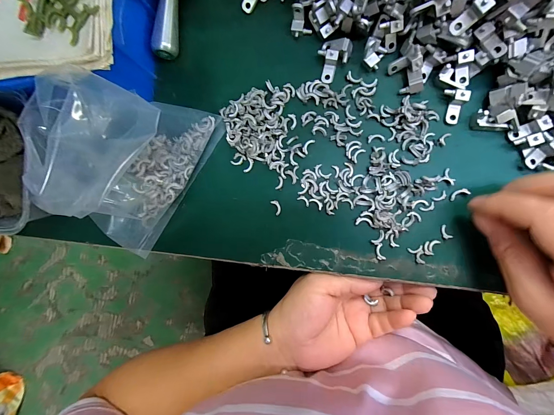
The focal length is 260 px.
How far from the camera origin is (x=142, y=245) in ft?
0.802

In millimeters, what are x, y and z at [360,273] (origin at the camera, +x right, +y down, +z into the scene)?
(68, 54, 215)

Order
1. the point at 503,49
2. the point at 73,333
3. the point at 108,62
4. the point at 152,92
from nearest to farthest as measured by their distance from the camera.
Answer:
the point at 108,62, the point at 503,49, the point at 152,92, the point at 73,333

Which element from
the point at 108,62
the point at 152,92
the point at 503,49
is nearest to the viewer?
the point at 108,62

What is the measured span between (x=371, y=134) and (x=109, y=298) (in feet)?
4.605

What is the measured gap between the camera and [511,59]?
0.180 m

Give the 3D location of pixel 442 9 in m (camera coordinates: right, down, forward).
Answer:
(0.109, -0.131, 0.173)

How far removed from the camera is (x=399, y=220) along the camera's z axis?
0.208 meters

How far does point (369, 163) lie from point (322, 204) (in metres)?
0.051

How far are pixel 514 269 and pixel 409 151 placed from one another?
10.3cm

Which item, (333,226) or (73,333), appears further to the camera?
(73,333)

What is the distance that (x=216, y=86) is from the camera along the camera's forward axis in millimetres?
235

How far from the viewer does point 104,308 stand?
1.235 metres

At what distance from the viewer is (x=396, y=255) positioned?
0.209 m

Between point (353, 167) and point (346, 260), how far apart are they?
7.7 cm

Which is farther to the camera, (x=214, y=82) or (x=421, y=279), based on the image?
(x=214, y=82)

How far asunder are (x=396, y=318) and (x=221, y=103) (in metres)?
0.236

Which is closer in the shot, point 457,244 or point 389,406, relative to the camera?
point 389,406

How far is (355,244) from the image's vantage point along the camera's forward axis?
0.215m

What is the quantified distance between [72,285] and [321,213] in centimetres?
142.9

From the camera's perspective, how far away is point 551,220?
0.452 ft

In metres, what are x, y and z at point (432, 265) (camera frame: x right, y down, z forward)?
(0.121, 0.046, 0.205)

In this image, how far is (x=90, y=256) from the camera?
110.3 cm
